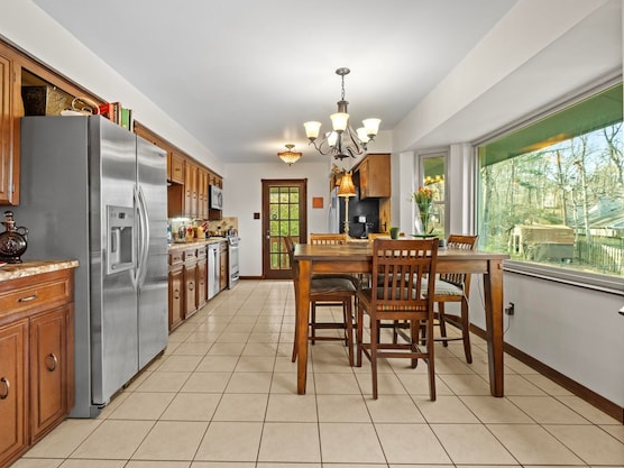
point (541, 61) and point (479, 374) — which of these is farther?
point (479, 374)

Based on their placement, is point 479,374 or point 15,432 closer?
point 15,432

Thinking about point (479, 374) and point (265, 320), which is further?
point (265, 320)

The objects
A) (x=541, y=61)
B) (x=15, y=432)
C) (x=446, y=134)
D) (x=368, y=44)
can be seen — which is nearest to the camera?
(x=15, y=432)

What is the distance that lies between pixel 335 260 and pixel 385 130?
330 centimetres

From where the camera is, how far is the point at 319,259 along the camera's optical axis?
95.6 inches

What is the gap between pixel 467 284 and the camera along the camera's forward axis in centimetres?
306

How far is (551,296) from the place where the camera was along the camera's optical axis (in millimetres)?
2765

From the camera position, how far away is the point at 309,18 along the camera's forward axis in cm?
239

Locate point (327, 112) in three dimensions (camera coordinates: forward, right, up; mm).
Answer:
(4337, 170, 1424)

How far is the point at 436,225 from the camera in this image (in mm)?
4652

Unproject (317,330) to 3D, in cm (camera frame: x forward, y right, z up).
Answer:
(401, 5, -105)

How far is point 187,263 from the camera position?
4237mm

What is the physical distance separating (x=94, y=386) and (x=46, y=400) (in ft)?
0.91

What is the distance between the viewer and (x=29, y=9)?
210 cm

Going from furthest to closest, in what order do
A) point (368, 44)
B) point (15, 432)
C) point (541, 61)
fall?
point (368, 44)
point (541, 61)
point (15, 432)

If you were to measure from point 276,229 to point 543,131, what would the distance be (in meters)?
5.19

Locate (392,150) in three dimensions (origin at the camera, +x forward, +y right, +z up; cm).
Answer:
(520, 111, 116)

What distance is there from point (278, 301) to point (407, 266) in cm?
333

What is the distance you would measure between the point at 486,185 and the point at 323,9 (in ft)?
8.75

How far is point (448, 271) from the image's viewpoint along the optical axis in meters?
2.49

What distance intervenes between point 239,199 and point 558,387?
20.0 ft

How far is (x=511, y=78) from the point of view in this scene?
2.51 m
